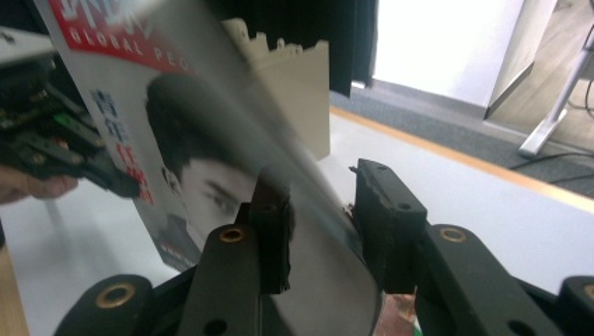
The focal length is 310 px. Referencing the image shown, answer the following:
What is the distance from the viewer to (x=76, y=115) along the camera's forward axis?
0.252 meters

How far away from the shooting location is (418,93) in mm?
1836

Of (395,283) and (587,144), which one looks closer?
(395,283)

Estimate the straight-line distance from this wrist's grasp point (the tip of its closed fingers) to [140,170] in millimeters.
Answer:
144

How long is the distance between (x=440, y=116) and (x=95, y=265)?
70.06 inches

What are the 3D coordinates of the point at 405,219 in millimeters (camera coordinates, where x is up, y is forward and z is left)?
(-12, 73, -26)

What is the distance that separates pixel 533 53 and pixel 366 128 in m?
1.967

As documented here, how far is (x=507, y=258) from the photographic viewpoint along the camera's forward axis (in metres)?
0.312

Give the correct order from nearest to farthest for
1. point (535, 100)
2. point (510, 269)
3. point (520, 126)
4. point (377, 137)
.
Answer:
point (510, 269)
point (377, 137)
point (520, 126)
point (535, 100)

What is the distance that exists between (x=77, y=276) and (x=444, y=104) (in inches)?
73.17

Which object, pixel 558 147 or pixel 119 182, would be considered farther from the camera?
pixel 558 147

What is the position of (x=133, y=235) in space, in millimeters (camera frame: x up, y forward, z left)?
(-86, 379, 204)

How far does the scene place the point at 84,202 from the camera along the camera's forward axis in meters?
0.439

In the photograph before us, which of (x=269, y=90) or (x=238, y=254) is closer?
(x=238, y=254)

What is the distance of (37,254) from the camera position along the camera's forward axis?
1.213ft

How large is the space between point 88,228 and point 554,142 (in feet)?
6.162

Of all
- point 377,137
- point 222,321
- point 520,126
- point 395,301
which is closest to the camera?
point 222,321

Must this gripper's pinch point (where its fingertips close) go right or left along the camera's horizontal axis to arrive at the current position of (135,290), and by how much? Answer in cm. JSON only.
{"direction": "left", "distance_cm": 3.8}

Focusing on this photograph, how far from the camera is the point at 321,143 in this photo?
45.1 cm

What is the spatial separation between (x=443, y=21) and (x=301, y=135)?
1.548 meters

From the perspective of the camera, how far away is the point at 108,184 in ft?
0.741

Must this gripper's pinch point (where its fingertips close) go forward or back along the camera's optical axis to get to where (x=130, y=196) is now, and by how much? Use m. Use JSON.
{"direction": "forward", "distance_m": 0.117}

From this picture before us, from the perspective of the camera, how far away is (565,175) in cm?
130.0

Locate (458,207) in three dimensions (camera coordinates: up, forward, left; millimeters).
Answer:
(-49, 370, -198)

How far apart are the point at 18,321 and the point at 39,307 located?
0.019 m

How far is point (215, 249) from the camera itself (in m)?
0.065

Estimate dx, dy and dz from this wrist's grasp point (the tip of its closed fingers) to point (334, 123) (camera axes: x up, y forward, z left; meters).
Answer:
(0.085, 0.435, -0.059)
